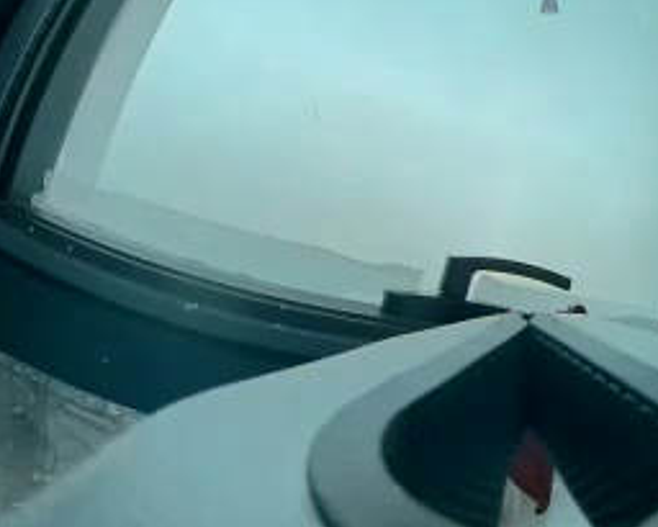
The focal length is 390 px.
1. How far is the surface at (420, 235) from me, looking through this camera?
Roughly 14.8 inches
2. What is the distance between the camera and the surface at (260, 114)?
Roughly 14.4 inches
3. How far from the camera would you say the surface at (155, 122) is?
Roughly 14.5 inches
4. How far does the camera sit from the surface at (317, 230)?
Roughly 14.7 inches
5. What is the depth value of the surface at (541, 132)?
Roughly 14.5 inches
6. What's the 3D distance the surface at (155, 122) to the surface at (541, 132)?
Roughly 15.5 inches
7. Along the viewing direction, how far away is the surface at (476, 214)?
Roughly 14.7 inches
